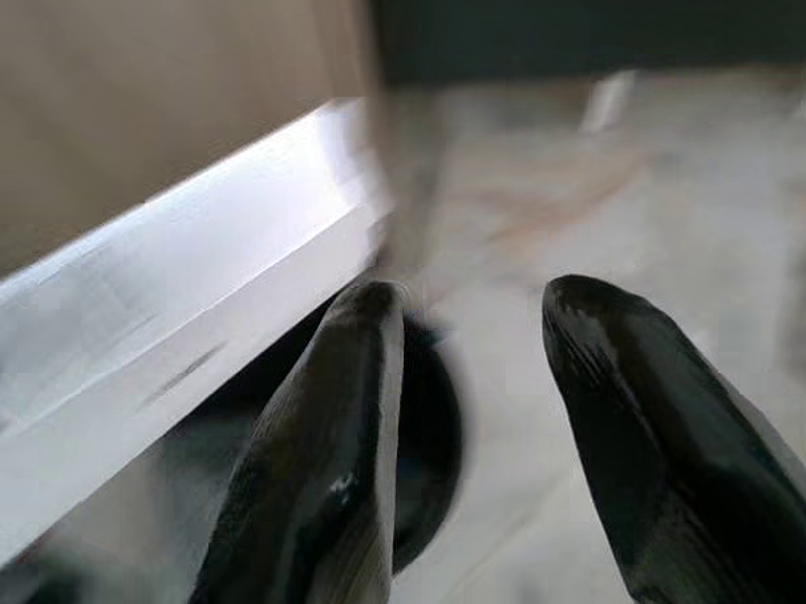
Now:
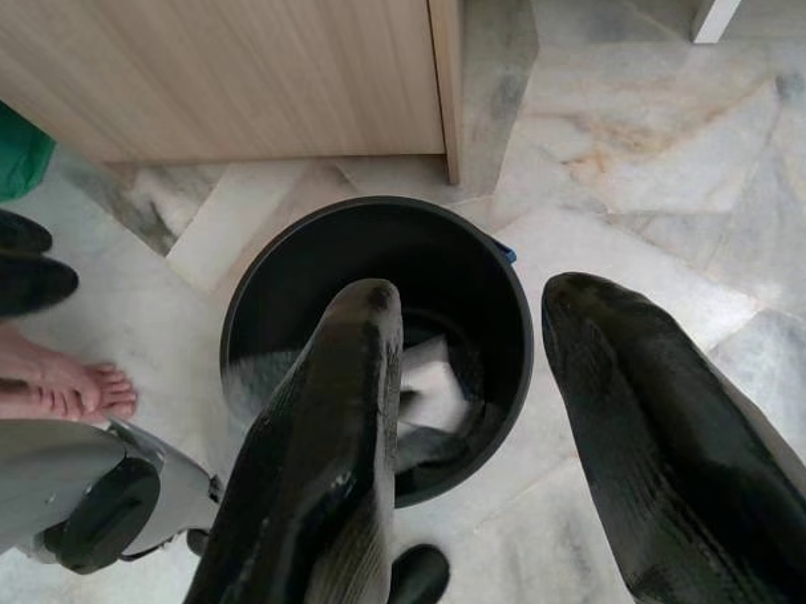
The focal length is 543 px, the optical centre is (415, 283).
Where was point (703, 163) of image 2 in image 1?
[608, 232]
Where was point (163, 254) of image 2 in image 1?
hidden
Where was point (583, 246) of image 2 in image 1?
[512, 314]
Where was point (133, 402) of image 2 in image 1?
hidden
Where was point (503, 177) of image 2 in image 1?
[432, 255]
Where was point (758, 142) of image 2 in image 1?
[652, 210]
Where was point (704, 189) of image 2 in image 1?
[612, 254]
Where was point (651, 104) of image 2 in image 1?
[557, 182]
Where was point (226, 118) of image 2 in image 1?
hidden
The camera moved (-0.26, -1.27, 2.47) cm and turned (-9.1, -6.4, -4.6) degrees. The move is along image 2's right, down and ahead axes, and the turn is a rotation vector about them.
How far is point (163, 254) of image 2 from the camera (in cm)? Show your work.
In image 1: hidden, so can't triangulate
Depth ~ 86.1 cm
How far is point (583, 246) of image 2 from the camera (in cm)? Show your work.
In image 1: (512, 314)
Lens distortion: small
Corrected for the turn = (512, 314) rotated by (9.1, 6.4, 4.6) degrees = (577, 238)
Shift in y = 238 - 246 = -8 px, too small to triangulate
Depth ~ 77.6 cm
